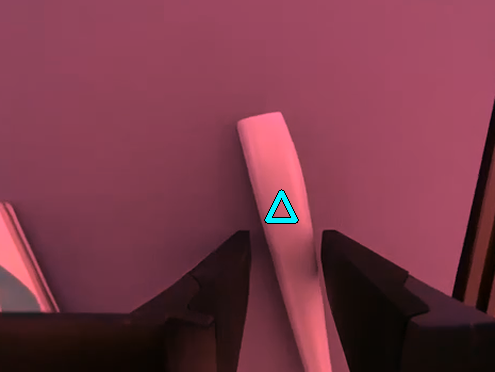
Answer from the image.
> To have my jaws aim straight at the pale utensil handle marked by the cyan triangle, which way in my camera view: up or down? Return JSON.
{"estimate": "up"}
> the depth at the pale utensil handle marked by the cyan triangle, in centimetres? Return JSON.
{"estimate_cm": 10.1}
